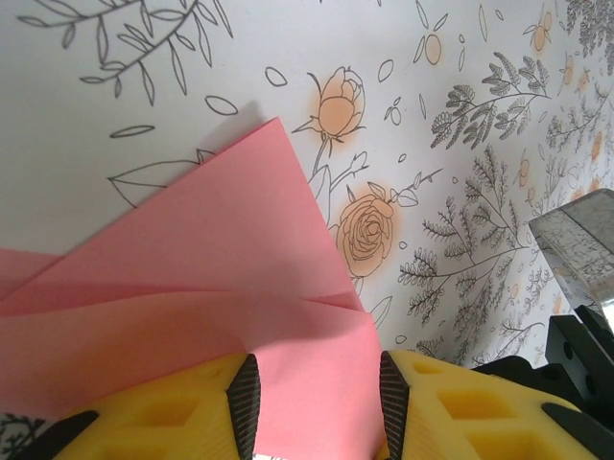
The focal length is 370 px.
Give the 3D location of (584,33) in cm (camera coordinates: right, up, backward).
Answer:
(15.6, 11.2, -21.0)

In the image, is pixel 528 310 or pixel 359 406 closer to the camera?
pixel 359 406

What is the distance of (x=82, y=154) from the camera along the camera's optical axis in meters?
0.063

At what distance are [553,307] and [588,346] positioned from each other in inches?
5.97

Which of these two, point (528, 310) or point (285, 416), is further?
point (528, 310)

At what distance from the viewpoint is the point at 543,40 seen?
0.176 metres

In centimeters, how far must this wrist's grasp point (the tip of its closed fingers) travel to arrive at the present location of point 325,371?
2.0

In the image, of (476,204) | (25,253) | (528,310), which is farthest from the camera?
(528,310)

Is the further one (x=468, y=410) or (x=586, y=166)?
(x=586, y=166)

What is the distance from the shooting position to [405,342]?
143 millimetres

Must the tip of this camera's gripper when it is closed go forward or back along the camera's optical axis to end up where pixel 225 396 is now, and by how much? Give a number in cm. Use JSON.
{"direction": "back", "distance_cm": 2.5}

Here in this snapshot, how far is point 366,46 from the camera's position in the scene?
0.335 ft

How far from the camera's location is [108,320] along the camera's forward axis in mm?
70

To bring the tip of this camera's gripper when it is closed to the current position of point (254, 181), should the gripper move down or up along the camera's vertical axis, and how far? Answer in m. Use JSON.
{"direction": "up", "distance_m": 0.046}

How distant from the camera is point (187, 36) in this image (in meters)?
0.071

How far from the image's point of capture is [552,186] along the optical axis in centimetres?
22.0

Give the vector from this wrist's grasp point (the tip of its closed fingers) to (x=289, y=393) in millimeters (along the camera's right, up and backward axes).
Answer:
(-8, -11, -10)

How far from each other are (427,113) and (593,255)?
6.5cm

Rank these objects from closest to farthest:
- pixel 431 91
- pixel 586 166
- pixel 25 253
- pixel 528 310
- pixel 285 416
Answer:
pixel 25 253
pixel 285 416
pixel 431 91
pixel 528 310
pixel 586 166

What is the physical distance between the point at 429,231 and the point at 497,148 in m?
0.059

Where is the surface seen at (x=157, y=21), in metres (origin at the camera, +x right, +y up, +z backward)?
(-0.028, 0.038, -0.067)

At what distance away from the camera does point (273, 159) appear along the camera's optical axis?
88 millimetres

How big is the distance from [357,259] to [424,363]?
4.1 cm

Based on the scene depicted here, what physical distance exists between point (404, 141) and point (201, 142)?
6.9 centimetres

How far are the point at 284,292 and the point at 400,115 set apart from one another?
66 millimetres

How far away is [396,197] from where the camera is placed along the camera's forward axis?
0.123 metres

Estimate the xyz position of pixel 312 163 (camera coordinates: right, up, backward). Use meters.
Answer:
(0.001, 0.017, -0.097)
